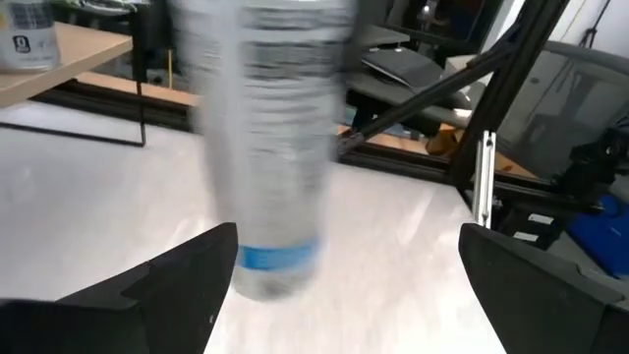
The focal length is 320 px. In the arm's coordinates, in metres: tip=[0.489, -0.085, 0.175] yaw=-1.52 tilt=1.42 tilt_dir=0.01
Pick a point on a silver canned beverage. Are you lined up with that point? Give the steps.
Silver canned beverage: pixel (29, 47)
Going straight down, the gripper lands: below the image
Error right in the image ≈ -0.232 m
Error up in the image ≈ 0.172 m
Image right, in the arm's axes = (cos(yaw), sin(yaw)) = (cos(-1.52), sin(-1.52)) = (0.051, -0.999)
Image up, in the arm's axes = (-sin(yaw), cos(yaw)) = (0.999, 0.051)
Move = error right · image right + error up · image up = -0.232 · (0.051, -0.999) + 0.172 · (0.999, 0.051) = (0.160, 0.241) m
Goal = tip + move = (0.489, -0.085) + (0.160, 0.241) = (0.649, 0.156) m
Length of the move = √(0.160² + 0.241²) = 0.289 m
Lined up (within 0.02 m)? 0.289 ≥ 0.02, so no
